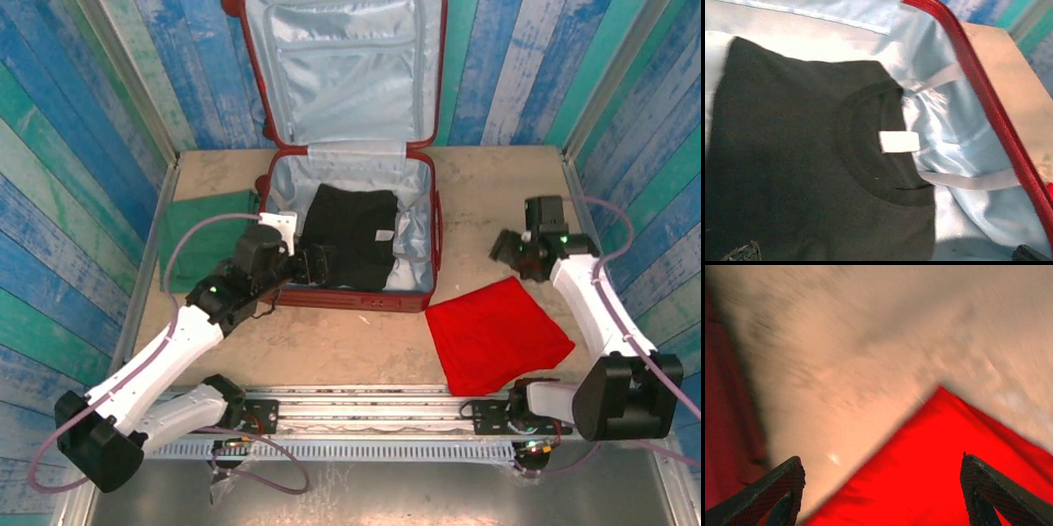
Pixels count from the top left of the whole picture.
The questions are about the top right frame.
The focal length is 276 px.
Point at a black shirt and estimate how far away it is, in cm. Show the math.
Pixel: (812, 159)
Endpoints: (706, 153), (932, 190)
Size in the image = sqrt((932 - 706)^2 + (190 - 153)^2) = 229 px
True size: about 24.0 cm
Depth = focal length * true size / size in the image = 276 * 24.0 / 229 = 28.9 cm
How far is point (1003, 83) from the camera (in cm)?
61.5
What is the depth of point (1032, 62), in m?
0.774
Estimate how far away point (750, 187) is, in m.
0.250
